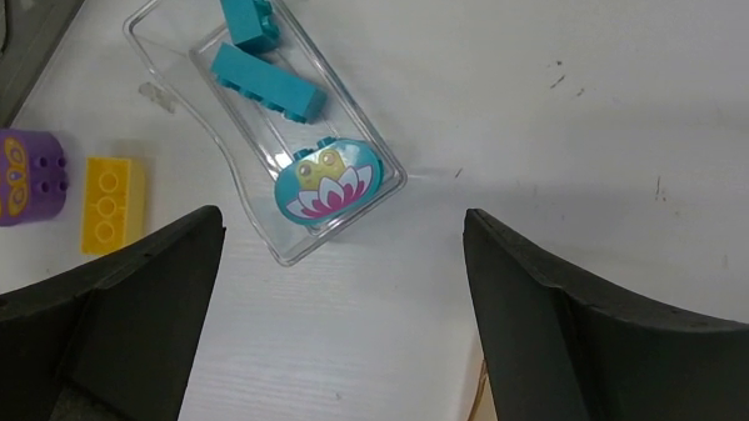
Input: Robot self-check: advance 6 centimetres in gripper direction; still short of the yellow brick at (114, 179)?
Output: yes
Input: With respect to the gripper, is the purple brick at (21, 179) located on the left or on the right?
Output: left
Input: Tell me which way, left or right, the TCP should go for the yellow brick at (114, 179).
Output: left
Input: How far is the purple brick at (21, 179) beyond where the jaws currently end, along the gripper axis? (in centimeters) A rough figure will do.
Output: 10 centimetres
